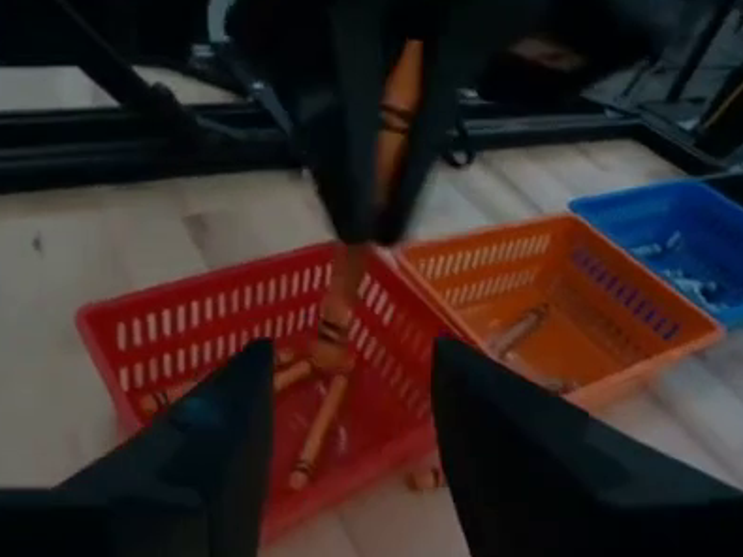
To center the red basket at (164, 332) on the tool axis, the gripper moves 7.0 cm to the left and 7.4 cm down.
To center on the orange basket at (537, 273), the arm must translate right.
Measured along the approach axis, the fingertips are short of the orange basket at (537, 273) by 27.3 cm.
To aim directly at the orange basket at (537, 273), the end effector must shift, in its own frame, down.
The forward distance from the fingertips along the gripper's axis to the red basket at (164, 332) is 15.1 cm.
